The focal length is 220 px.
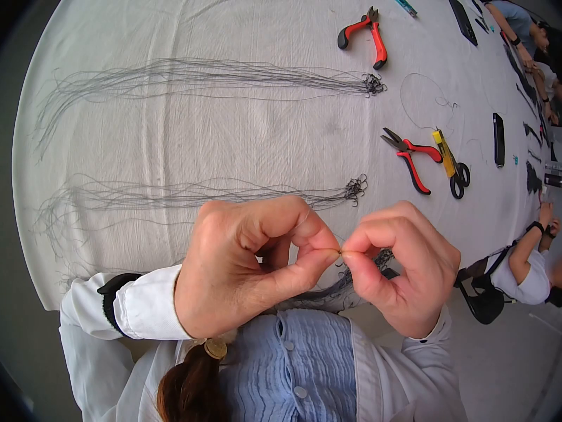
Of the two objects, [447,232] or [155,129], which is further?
[447,232]

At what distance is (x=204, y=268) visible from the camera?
99 mm

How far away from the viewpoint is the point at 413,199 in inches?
10.71

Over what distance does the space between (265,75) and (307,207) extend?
0.168 m

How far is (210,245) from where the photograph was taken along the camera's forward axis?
95 millimetres

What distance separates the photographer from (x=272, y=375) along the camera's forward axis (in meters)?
0.140

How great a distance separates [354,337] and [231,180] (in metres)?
0.213

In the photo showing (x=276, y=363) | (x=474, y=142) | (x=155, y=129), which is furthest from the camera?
(x=474, y=142)

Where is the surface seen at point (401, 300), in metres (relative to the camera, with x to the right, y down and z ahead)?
(0.076, 0.057, 0.113)

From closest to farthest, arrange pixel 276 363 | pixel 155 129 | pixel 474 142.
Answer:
pixel 276 363, pixel 155 129, pixel 474 142

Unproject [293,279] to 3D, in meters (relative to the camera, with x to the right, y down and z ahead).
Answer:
(0.006, 0.036, 0.111)

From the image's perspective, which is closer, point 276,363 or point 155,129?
point 276,363

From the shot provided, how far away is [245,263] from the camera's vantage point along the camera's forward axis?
10.5 centimetres

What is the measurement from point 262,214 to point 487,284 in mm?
1296

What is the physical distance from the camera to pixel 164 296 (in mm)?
114

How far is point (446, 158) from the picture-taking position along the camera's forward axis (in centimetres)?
26.8

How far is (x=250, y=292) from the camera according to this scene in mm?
108

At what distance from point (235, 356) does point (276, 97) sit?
257mm

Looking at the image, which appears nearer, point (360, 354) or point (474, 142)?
point (360, 354)

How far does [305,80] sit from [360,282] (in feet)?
0.683

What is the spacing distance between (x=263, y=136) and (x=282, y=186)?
56 millimetres

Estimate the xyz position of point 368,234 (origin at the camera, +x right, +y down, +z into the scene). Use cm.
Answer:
(4.7, 1.3, 10.9)

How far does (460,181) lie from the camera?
0.285 metres
